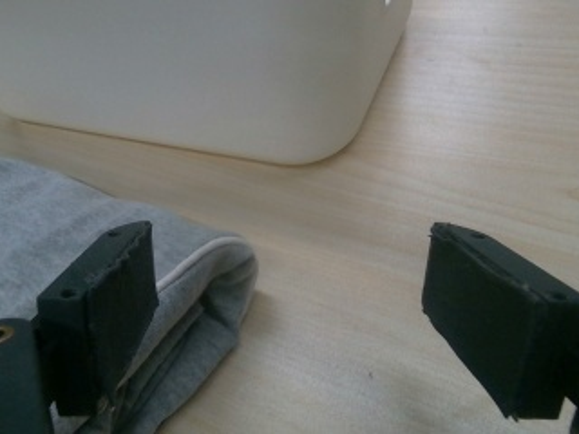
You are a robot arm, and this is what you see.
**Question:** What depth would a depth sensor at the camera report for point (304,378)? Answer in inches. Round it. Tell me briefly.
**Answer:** Somewhere near 5 inches.

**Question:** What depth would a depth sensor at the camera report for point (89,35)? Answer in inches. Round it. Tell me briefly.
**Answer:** Somewhere near 6 inches.

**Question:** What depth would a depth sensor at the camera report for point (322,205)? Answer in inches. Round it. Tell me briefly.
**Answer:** Somewhere near 7 inches.

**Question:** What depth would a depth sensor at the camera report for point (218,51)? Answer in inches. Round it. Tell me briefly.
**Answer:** Somewhere near 6 inches.

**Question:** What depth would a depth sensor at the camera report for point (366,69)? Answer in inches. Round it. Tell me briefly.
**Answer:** Somewhere near 7 inches.

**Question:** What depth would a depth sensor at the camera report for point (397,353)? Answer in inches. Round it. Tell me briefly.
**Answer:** Somewhere near 5 inches.

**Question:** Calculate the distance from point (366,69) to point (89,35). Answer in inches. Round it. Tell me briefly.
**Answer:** approx 5 inches

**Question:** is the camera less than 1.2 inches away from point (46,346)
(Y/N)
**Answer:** N

